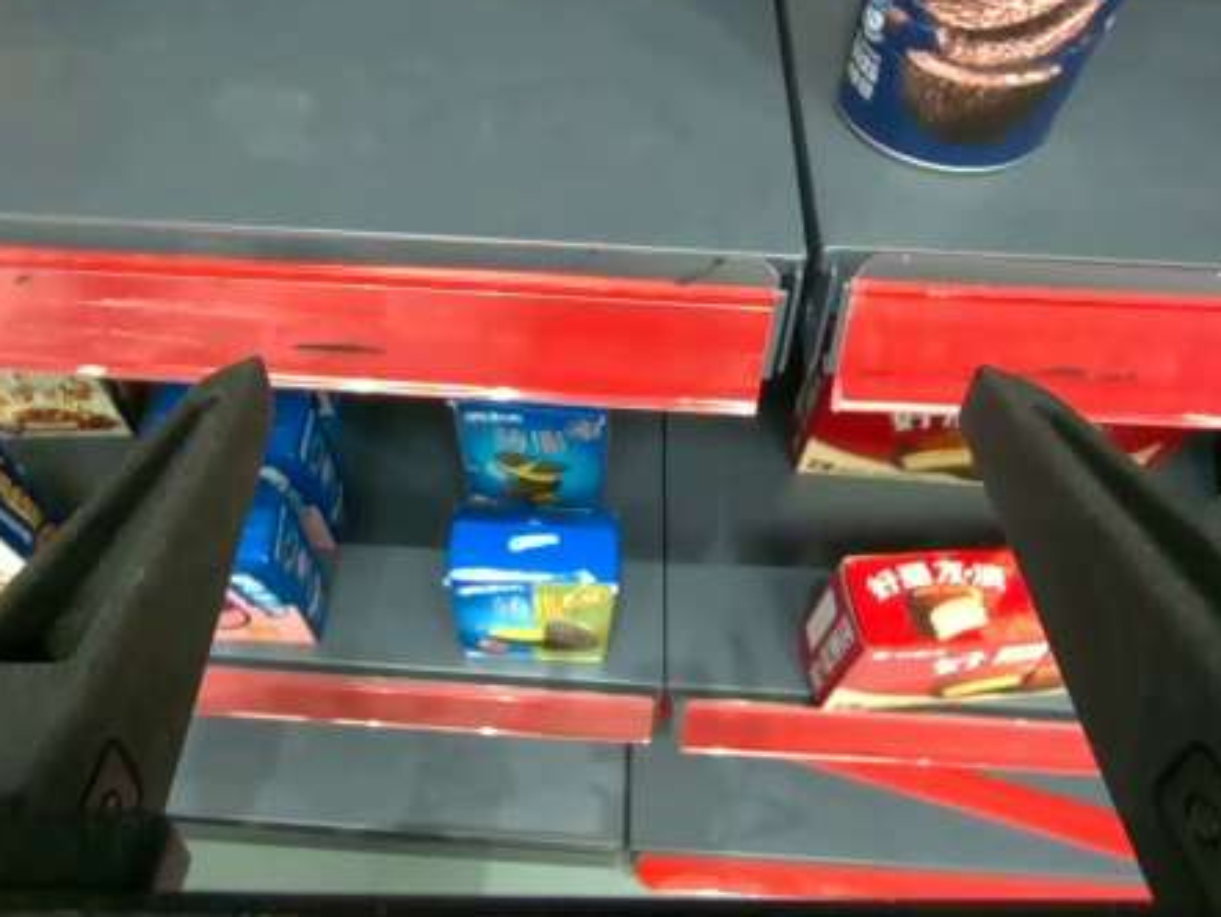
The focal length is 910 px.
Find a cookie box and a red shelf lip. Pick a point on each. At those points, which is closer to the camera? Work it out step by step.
Cookie box: pixel (924, 628), depth: about 50.3 cm
Red shelf lip: pixel (1216, 363), depth: about 27.9 cm
Depths: 27.9 < 50.3
Closer to the camera: red shelf lip
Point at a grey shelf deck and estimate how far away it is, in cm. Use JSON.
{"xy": [462, 92], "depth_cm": 30.8}
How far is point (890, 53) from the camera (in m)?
0.28
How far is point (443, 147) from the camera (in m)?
0.29
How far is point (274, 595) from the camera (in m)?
0.53
